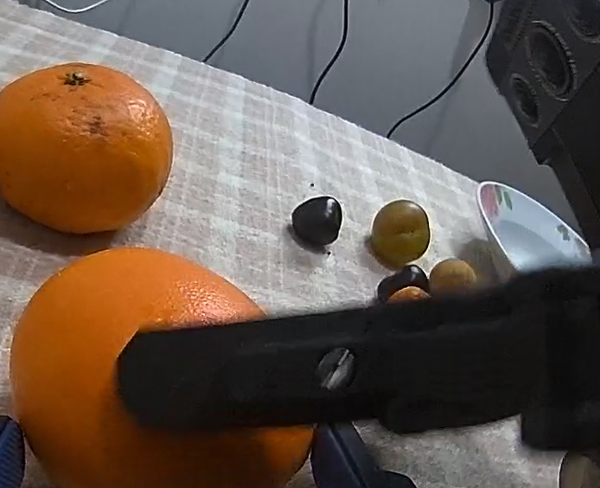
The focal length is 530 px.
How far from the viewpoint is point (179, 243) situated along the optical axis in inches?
8.46

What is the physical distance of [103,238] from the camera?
0.194 meters

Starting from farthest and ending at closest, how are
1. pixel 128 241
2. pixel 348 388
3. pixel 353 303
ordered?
pixel 353 303 → pixel 128 241 → pixel 348 388

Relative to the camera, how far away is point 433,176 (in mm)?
429

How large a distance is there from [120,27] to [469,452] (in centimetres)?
52.7

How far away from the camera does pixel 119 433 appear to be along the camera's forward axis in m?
0.091

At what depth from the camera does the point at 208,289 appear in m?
0.117

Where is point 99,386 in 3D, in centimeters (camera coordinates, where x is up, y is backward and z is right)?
(-2.7, -9.3, -3.7)

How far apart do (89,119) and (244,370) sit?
12.3cm

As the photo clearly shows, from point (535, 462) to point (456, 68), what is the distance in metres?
0.493

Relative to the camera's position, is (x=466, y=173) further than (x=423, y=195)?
Yes

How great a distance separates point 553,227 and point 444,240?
0.424 ft

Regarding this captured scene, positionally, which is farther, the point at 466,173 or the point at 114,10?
the point at 466,173

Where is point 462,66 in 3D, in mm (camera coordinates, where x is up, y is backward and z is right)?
(211, -596, 203)

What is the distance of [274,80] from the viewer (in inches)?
23.25

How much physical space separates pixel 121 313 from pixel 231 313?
0.081ft

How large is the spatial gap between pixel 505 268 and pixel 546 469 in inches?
4.53

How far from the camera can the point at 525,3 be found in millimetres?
107

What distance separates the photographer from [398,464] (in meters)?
0.179

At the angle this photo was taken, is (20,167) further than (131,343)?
Yes

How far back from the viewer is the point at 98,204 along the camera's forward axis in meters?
0.175

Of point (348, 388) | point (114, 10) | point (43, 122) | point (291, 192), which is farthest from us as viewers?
point (114, 10)

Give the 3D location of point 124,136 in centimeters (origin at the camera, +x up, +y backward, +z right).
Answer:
(3.7, -17.1, -5.8)
